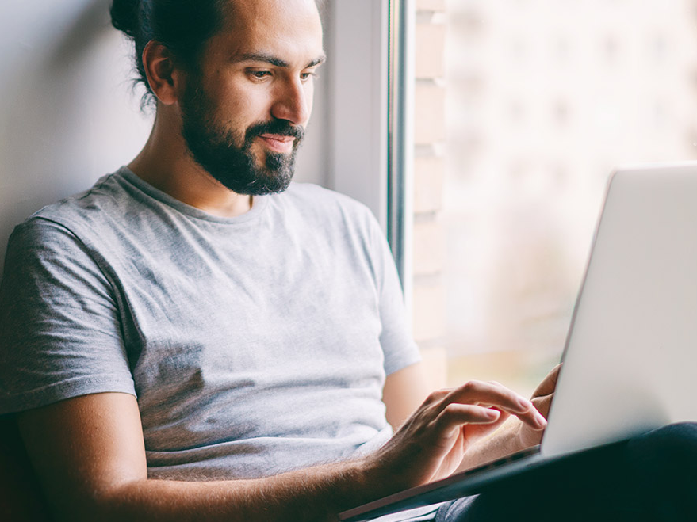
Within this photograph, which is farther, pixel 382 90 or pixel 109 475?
pixel 382 90

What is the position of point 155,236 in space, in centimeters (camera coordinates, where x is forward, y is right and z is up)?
(126, -28, 4)

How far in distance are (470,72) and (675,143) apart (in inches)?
19.2

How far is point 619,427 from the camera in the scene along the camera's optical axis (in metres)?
0.95

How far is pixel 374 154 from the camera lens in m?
1.70

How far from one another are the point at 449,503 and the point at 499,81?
0.80 m

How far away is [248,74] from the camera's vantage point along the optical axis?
1.30 metres

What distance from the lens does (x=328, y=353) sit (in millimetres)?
1336

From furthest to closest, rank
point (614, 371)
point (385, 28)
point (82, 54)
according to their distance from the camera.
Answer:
point (385, 28) → point (82, 54) → point (614, 371)

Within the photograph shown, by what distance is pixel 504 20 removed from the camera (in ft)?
5.22

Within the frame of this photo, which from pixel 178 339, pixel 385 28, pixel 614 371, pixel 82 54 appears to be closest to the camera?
pixel 614 371

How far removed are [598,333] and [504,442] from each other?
0.34 metres

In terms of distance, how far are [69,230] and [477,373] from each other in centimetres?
97

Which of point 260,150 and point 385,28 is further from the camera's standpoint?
point 385,28

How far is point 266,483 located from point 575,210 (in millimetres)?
795

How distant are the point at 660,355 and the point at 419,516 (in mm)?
470

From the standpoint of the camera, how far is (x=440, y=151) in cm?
181

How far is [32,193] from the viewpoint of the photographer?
4.48 ft

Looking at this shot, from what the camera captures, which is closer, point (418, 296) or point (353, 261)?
point (353, 261)

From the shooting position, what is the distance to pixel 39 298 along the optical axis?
1.11 m

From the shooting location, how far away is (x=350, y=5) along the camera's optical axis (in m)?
1.71

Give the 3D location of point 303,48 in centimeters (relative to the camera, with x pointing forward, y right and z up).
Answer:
(132, -7, 32)

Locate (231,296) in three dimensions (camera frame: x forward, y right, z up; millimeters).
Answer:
(1273, -168, -51)
